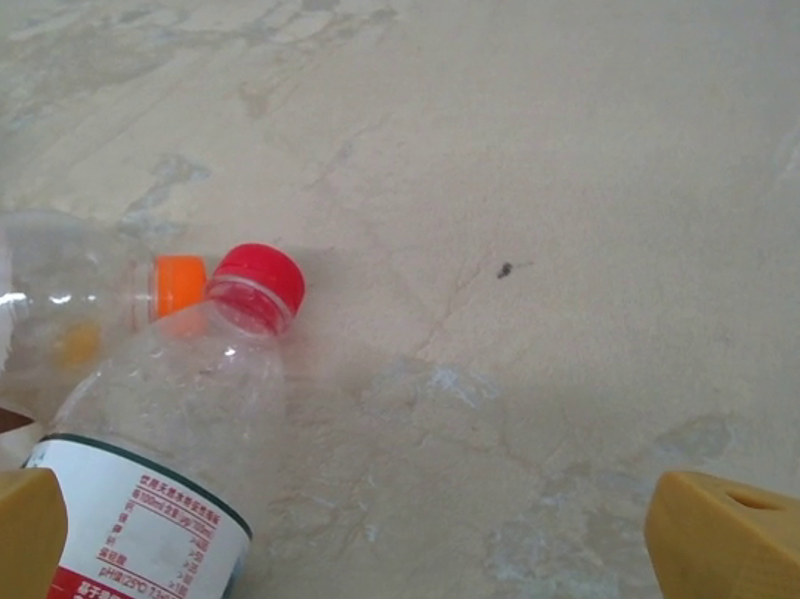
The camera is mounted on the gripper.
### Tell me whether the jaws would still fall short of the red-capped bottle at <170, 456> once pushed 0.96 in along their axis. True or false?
true

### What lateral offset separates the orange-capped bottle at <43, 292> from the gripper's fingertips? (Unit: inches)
4.2 left

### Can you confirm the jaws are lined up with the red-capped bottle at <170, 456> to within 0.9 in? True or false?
false

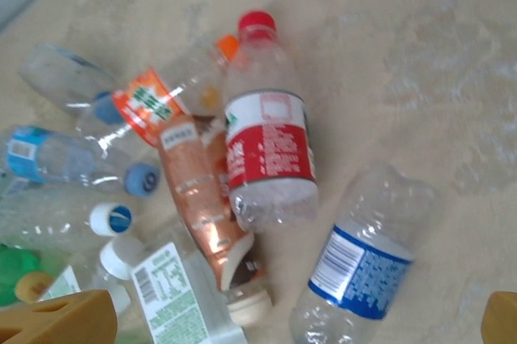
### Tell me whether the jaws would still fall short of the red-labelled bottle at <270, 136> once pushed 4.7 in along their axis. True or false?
true

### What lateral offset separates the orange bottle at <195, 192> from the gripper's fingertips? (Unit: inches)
3.0 left

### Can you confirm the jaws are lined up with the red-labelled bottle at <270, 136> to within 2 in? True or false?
true

